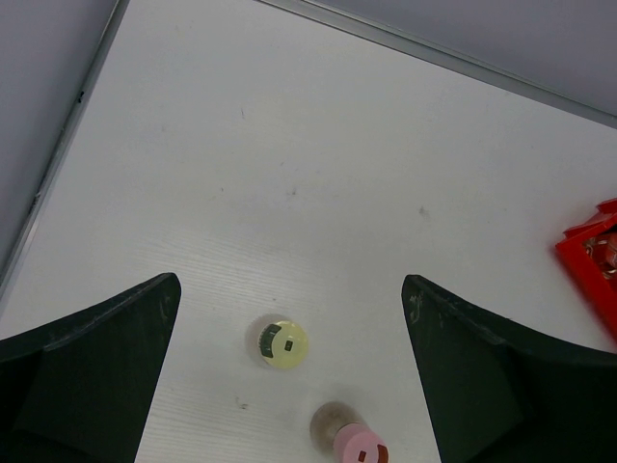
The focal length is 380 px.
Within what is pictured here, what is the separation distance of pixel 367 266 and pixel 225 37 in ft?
1.271

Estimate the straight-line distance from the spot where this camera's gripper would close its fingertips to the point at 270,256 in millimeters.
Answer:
340

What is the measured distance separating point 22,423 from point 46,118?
20.59 inches

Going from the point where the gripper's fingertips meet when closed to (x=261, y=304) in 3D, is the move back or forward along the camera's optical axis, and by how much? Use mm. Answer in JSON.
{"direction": "forward", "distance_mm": 323}

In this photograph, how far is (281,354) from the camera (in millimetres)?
362

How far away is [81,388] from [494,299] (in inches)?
22.05

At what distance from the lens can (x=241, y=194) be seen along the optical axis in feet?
1.632

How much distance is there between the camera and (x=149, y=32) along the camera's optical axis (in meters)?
0.521

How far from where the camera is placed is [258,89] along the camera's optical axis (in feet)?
1.757

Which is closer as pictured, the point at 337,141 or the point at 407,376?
the point at 407,376

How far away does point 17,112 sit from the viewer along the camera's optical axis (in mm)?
424

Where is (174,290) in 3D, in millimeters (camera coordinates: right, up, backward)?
(-50, -21, -145)

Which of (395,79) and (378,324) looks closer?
(378,324)

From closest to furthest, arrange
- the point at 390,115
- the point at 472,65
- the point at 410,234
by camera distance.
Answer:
1. the point at 410,234
2. the point at 390,115
3. the point at 472,65

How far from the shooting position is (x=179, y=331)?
0.446 m

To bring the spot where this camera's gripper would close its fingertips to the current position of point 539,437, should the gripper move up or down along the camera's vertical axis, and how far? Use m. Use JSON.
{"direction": "down", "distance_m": 0.019}

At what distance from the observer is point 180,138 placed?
49.7cm

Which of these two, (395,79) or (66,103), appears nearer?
(66,103)

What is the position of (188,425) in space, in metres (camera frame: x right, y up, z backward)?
(-0.133, -0.215, -0.426)

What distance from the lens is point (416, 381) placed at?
1.609ft

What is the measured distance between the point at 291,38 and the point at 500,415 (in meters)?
0.596

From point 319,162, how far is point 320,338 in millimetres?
238

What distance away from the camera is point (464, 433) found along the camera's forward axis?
9.4 cm

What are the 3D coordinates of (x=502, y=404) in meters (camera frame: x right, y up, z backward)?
(0.040, -0.034, -0.075)

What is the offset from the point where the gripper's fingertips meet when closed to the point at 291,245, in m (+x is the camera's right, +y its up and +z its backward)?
(-0.012, 0.006, -0.347)

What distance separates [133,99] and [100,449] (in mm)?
498

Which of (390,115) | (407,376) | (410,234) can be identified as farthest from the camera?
(390,115)
